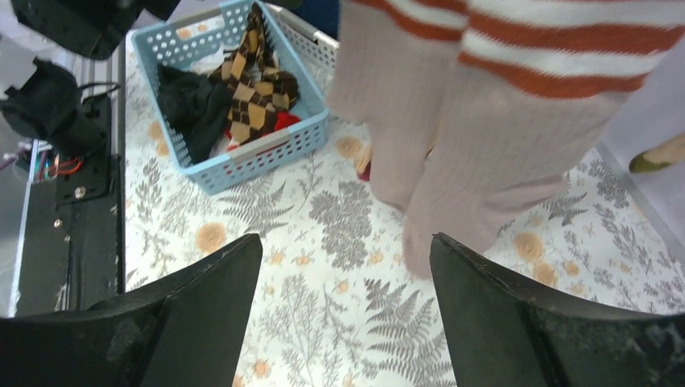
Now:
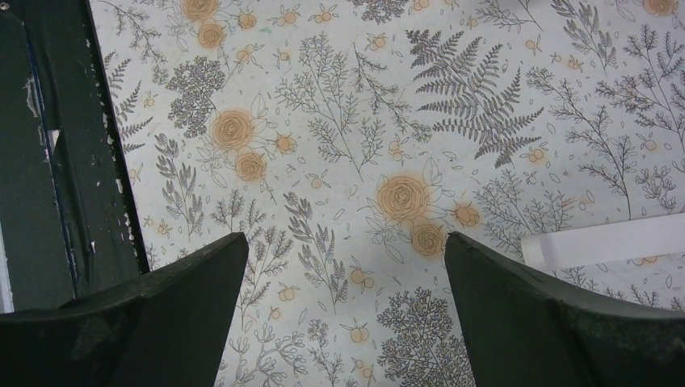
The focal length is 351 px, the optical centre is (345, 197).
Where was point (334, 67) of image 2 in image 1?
[307, 303]
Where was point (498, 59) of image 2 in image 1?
[431, 310]
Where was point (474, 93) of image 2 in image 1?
[412, 337]
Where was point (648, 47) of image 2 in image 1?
hidden
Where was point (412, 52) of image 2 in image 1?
[367, 297]
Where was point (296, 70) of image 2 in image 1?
[277, 303]
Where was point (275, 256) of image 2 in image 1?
out of view
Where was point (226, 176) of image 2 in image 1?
out of view
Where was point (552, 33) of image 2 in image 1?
hidden
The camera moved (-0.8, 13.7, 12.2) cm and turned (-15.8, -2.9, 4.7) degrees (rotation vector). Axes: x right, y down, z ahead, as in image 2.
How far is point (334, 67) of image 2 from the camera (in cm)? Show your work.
In image 1: (307, 303)
Lens distortion: small
With the camera's turn undone = (307, 303) rotated by (15.8, 2.9, -4.7) degrees = (331, 205)
Shift in y = 205 - 67 = 138 px
Pixels from centre = 205 - 197 = 8 px
Depth = (focal length × move down - pixels from centre × move ahead) / shift = (351 × 13.7 - 8 × 12.2) / 138 = (4808.7 - 97.6) / 138 = 4711.1 / 138 = 34.1 cm
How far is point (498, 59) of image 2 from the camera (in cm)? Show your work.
In image 1: (431, 310)
Lens distortion: small
With the camera's turn undone = (431, 310) rotated by (15.8, 2.9, -4.7) degrees = (451, 203)
Shift in y = 203 - 59 = 144 px
Pixels from centre = 203 - 197 = 6 px
Depth = (focal length × move down - pixels from centre × move ahead) / shift = (351 × 13.7 - 6 × 12.2) / 144 = (4808.7 - 73.2) / 144 = 4735.5 / 144 = 32.9 cm
